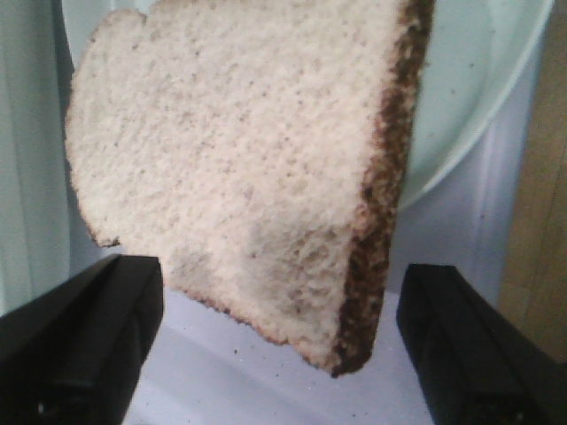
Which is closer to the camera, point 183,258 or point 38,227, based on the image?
point 183,258

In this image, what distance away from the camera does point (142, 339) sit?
9.4cm

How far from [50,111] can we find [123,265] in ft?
0.450

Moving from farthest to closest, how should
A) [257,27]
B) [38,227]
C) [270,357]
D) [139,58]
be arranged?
[38,227] → [270,357] → [139,58] → [257,27]

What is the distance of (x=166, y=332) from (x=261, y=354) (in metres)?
0.063

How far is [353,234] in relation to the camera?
0.114 meters

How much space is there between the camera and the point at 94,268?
100mm

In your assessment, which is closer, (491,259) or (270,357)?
(491,259)

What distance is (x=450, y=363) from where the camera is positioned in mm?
79

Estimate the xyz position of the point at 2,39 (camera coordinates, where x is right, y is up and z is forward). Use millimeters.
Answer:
(-118, 64, 182)

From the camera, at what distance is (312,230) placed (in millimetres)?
121

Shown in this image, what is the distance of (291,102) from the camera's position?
12.8cm

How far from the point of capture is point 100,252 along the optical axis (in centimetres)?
24.7

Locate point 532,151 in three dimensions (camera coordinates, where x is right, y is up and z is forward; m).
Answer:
(0.067, 0.011, 0.118)

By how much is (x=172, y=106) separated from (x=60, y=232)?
113 mm

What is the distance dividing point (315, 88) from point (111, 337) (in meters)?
0.082

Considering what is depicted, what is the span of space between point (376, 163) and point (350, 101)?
1.9 cm

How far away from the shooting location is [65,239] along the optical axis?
8.92 inches

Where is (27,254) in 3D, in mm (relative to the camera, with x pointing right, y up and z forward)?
(-122, -29, 207)

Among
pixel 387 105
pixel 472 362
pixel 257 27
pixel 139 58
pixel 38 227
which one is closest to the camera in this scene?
pixel 472 362

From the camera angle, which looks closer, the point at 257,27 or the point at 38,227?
the point at 257,27

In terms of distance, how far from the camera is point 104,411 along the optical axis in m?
0.074
